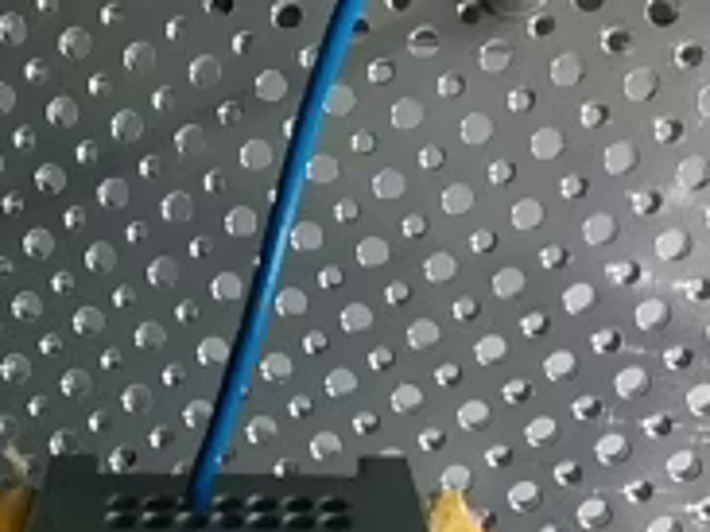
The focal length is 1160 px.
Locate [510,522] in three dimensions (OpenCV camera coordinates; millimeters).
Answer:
(46, 76, 351)

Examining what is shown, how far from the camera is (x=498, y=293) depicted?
0.346 m

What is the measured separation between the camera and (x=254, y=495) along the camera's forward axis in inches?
4.86

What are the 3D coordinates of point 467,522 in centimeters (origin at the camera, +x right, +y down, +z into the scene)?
(1.3, 2.9, 13.1)

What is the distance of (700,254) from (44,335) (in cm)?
19.3

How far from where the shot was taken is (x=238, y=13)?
1.123 ft

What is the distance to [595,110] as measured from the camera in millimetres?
343

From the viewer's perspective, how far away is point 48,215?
350 mm

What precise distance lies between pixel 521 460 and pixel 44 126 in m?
0.173

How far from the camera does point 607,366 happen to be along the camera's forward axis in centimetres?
34.6

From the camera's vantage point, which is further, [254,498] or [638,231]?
[638,231]

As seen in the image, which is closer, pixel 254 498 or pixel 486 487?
pixel 254 498

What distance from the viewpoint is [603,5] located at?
0.338 m

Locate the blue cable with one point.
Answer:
[296, 196]

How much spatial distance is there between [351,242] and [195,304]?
5.0cm

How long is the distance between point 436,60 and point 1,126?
130 mm

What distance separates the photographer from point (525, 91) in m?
0.342
